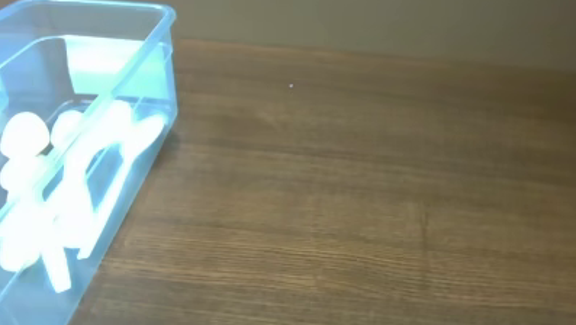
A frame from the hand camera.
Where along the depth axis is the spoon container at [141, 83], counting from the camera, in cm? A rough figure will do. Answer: 36cm
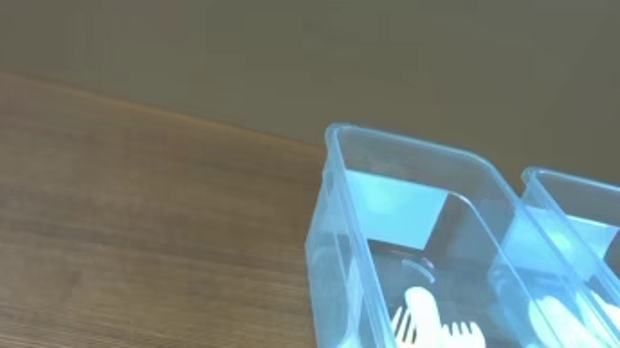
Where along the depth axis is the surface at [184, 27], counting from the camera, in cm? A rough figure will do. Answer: 59cm
